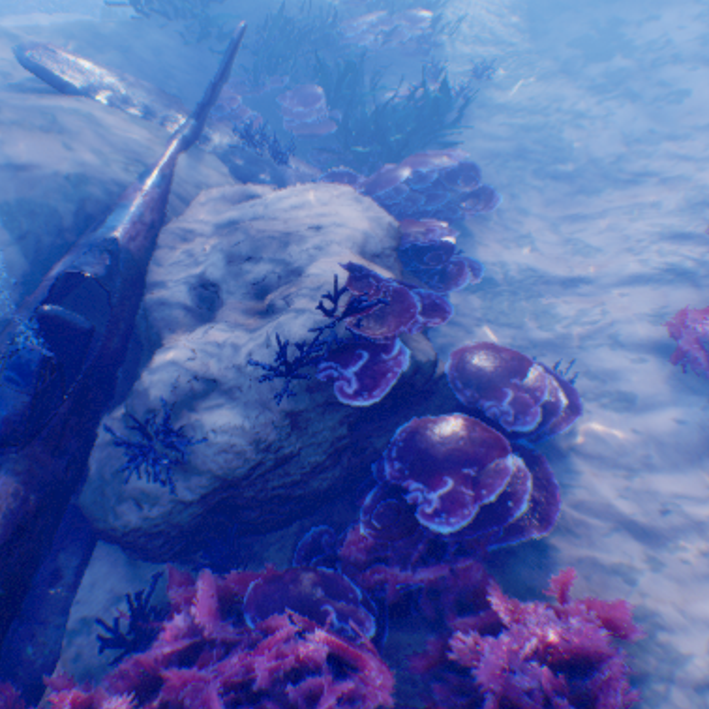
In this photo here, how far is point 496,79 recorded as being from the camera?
1257cm

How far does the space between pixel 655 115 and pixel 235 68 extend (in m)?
8.19

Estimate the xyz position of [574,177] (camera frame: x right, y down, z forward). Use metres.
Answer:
(3.89, -3.23, 10.97)

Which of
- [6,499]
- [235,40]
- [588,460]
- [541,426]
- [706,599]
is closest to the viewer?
[6,499]

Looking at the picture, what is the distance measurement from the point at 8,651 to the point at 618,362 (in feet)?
23.1

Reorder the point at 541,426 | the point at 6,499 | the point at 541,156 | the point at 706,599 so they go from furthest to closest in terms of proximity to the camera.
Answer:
the point at 541,156
the point at 541,426
the point at 706,599
the point at 6,499

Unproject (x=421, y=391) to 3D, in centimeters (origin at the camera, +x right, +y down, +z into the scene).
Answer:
(63, 33, 620)

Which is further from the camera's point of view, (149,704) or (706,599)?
(706,599)

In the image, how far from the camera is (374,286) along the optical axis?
220 inches

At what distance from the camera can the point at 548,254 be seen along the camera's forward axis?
32.0 feet

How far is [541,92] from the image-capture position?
12.2m

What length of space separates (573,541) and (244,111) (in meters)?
8.31

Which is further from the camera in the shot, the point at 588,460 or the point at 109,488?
the point at 588,460

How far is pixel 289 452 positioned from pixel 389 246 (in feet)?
8.15

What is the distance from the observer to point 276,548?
225 inches

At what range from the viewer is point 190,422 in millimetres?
5256

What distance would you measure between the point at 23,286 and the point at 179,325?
176 centimetres

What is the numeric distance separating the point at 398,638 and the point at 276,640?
1.06 metres

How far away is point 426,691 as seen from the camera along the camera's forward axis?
472 centimetres

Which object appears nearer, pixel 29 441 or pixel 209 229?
pixel 29 441

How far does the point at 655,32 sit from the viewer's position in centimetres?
1262

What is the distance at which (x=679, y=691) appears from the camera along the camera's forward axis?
4.62m

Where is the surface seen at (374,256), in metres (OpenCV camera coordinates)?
(0.18, -1.07, 6.36)
